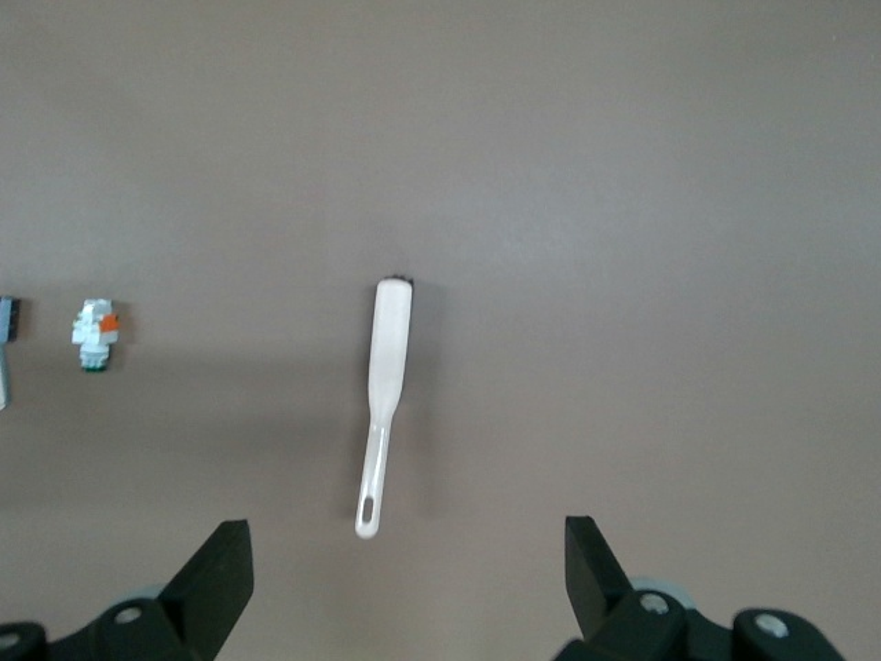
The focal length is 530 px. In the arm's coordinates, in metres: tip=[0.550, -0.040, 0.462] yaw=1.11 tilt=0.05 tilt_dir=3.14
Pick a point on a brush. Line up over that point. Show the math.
Brush: at (386, 372)
Spot straight below the gripper: (439, 354)
Gap right in the picture ≈ -0.058 m
Gap up in the picture ≈ -0.014 m
Picture right, in the arm's axes = (cos(yaw), sin(yaw)) = (cos(1.11), sin(1.11)) = (0.445, 0.896)
Picture up, in the arm's axes = (-sin(yaw), cos(yaw)) = (-0.896, 0.445)
Move = gap right × picture right + gap up × picture up = -0.058 × (0.445, 0.896) + (-0.014) × (-0.896, 0.445) = (-0.013, -0.058) m
New position = tip + move = (0.550, -0.040) + (-0.013, -0.058) = (0.537, -0.098) m
Length of the move = √((-0.013)² + (-0.058)²) = 0.059 m
Lined up before the move (within 0.02 m)? 0.059 ≥ 0.02, so no
